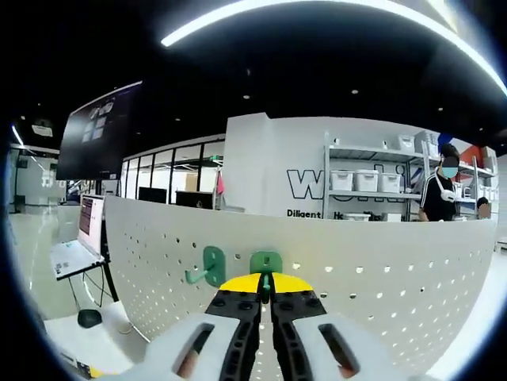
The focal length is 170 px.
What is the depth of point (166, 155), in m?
4.08
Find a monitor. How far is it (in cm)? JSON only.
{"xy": [155, 194], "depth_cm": 260.5}
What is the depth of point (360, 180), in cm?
172.8
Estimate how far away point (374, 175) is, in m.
1.65
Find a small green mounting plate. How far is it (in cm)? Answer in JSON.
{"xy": [264, 262], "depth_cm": 12.0}
